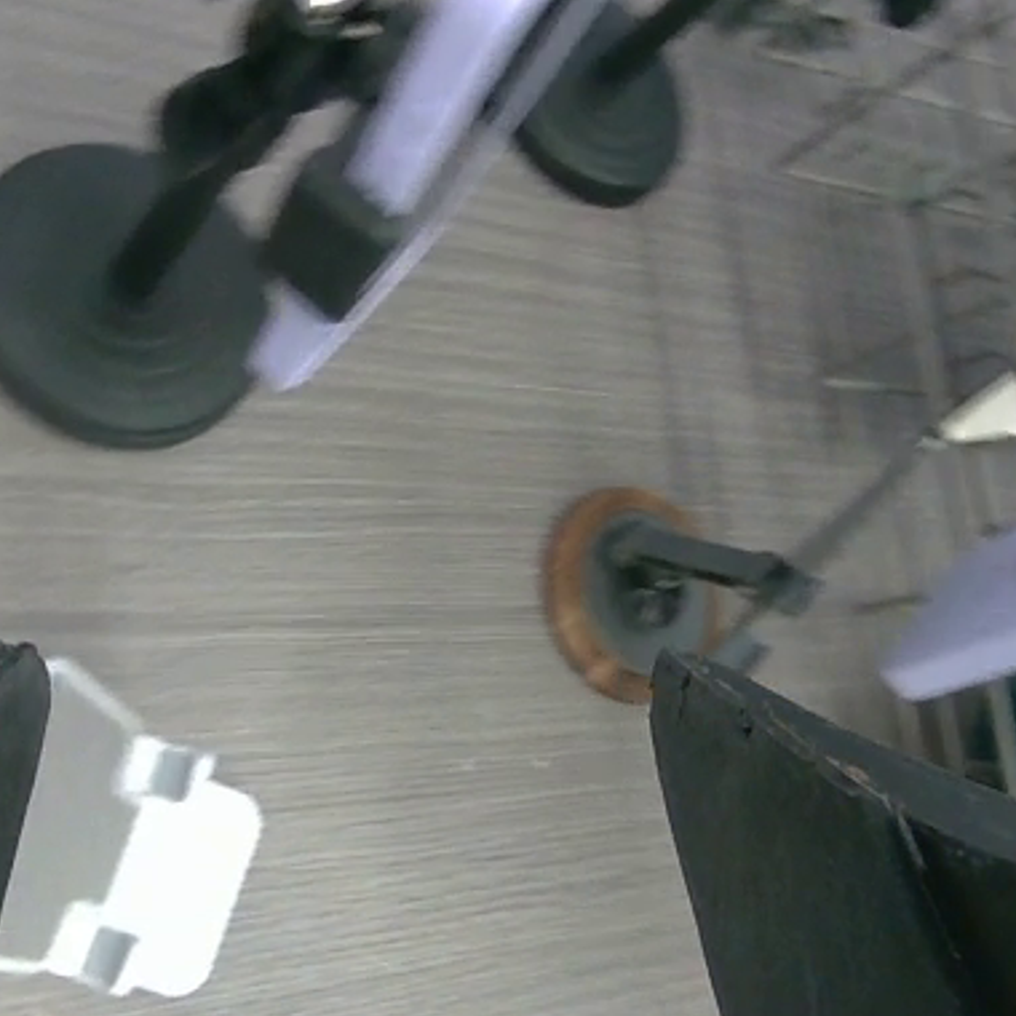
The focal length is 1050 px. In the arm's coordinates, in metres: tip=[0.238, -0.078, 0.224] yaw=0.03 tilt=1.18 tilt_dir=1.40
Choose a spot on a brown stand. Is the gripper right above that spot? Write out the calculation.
Brown stand: at (629, 592)
Spot straight below the gripper: (124, 724)
Error right in the image ≈ 0.224 m
Error up in the image ≈ 0.064 m
Image right, in the arm's axes = (cos(yaw), sin(yaw)) = (cos(0.03), sin(0.03)) = (1.000, 0.030)
Image up, in the arm's axes = (-sin(yaw), cos(yaw)) = (-0.030, 1.000)
Move = error right · image right + error up · image up = 0.224 · (1.000, 0.030) + 0.064 · (-0.030, 1.000) = (0.222, 0.071) m
New position = tip + move = (0.238, -0.078) + (0.222, 0.071) = (0.460, -0.007) m
Distance to move = √(0.222² + 0.071²) = 0.233 m
Lined up (within 0.02 m)? 0.233 ≥ 0.02, so no
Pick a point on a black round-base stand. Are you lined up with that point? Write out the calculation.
Black round-base stand: at (108, 300)
Spot straight below the gripper: (124, 724)
Error right in the image ≈ 0.002 m
Error up in the image ≈ 0.145 m
Image right, in the arm's axes = (cos(yaw), sin(yaw)) = (cos(0.03), sin(0.03)) = (1.000, 0.030)
Image up, in the arm's axes = (-sin(yaw), cos(yaw)) = (-0.030, 1.000)
Move = error right · image right + error up · image up = 0.002 · (1.000, 0.030) + 0.145 · (-0.030, 1.000) = (-0.002, 0.145) m
New position = tip + move = (0.238, -0.078) + (-0.002, 0.145) = (0.236, 0.067) m
Distance to move = √((-0.002)² + 0.145²) = 0.145 m
Lined up (within 0.02 m)? 0.145 ≥ 0.02, so no
